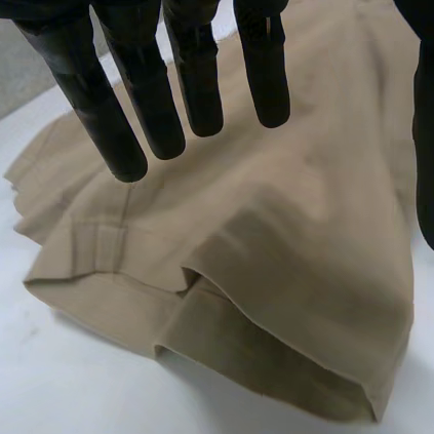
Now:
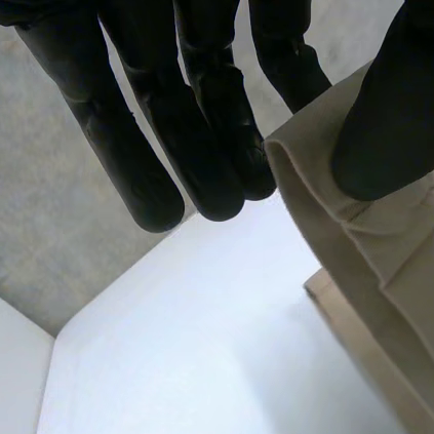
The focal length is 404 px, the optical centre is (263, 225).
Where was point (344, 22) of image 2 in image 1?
out of view
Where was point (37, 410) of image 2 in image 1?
out of view
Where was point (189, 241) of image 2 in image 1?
out of view
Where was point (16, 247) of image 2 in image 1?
out of view
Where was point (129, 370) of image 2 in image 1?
out of view
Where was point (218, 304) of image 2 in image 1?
out of view
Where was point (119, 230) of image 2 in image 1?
out of view
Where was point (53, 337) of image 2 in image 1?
out of view
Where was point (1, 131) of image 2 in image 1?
out of view
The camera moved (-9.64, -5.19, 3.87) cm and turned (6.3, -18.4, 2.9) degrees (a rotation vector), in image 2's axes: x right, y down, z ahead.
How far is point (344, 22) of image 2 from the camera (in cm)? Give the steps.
In image 1: out of view, so can't triangulate
Depth by eye ~ 79.3 cm
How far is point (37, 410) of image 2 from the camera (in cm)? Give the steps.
In image 1: out of view, so can't triangulate
Depth by eye ~ 55.9 cm
